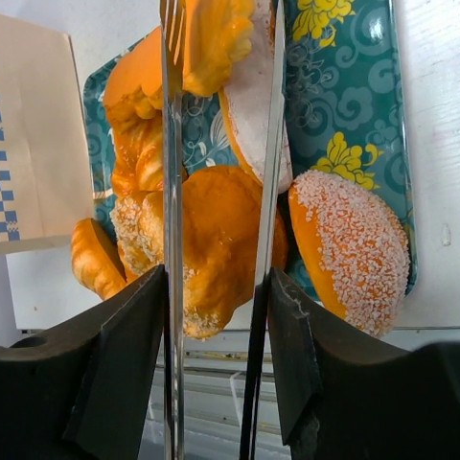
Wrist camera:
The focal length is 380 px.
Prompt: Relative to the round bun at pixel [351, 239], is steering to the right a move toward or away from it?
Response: toward

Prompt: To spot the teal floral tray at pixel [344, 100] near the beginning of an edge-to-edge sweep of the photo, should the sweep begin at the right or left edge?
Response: right

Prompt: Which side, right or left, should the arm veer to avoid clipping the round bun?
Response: left

